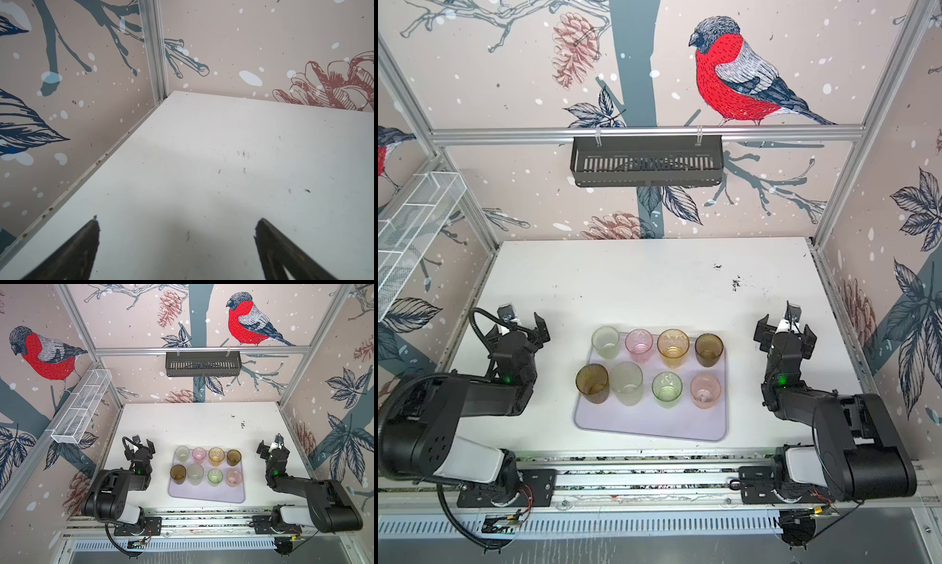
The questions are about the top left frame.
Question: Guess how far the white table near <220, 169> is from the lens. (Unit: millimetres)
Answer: 268 mm

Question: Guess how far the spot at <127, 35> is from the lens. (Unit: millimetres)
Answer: 370 mm

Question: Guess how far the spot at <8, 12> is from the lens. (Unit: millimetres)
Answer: 182 mm

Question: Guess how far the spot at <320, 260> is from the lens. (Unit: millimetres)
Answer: 176 mm

